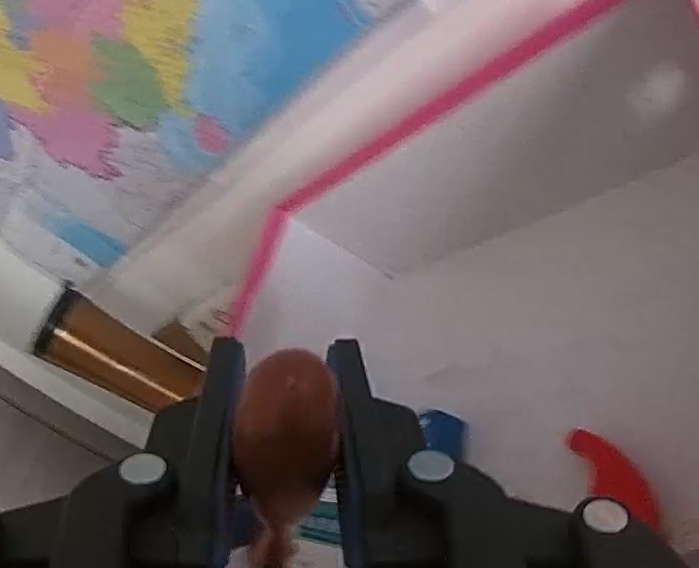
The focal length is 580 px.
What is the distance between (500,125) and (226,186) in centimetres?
24.8

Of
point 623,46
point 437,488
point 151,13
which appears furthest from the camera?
point 151,13

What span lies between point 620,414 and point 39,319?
3.516 ft

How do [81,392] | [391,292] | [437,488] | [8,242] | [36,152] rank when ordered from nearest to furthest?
[437,488] < [391,292] < [36,152] < [8,242] < [81,392]

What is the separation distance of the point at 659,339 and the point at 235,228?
36.8 centimetres

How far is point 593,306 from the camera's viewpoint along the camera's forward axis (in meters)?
0.269

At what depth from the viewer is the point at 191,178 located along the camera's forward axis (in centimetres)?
45.7

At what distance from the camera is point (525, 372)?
286mm

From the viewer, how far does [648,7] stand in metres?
0.191

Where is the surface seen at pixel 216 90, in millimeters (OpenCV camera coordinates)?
(-87, -128, 363)

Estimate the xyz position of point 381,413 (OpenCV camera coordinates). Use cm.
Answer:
(0.6, 2.2, 9.6)

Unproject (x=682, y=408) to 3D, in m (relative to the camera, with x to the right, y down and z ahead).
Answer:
(0.134, 0.053, 0.203)

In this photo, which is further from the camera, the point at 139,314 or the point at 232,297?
the point at 139,314

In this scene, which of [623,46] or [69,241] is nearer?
[623,46]

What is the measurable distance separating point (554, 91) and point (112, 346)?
467mm

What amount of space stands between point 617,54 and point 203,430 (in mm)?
224

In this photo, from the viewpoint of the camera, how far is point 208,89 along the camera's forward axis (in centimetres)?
36.4

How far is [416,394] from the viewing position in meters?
0.346

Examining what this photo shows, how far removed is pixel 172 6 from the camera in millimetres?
309

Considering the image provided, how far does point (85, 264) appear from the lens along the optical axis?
0.690m

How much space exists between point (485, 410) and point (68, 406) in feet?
4.613

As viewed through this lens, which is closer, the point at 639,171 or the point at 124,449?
the point at 639,171

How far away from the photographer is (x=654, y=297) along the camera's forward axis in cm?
24.0
